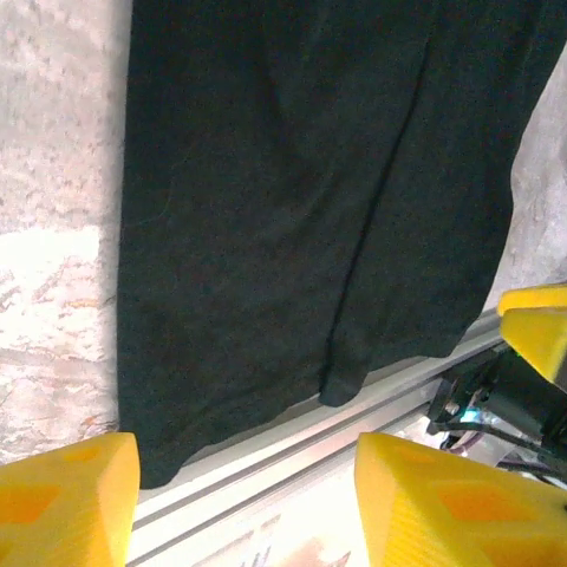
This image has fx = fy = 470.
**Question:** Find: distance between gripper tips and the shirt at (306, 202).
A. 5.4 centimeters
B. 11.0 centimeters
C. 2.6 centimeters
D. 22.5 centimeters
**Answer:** B. 11.0 centimeters

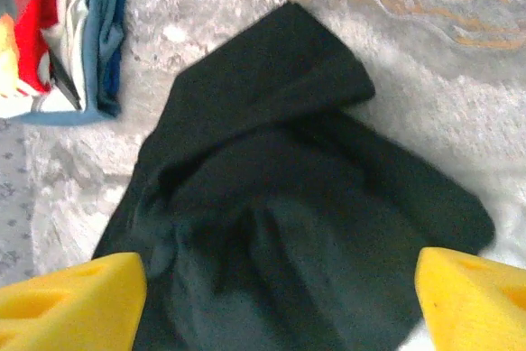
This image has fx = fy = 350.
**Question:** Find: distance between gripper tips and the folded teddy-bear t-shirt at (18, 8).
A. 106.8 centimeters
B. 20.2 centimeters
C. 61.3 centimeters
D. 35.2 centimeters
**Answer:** D. 35.2 centimeters

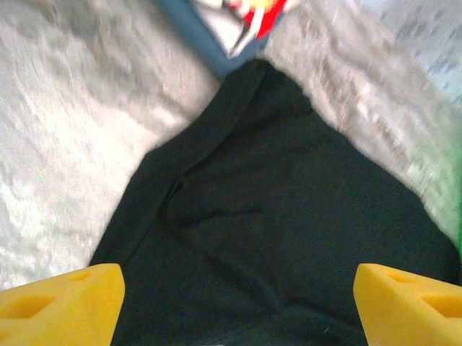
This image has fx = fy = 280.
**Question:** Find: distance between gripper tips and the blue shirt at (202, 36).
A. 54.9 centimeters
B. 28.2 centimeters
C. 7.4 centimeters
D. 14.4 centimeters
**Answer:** B. 28.2 centimeters

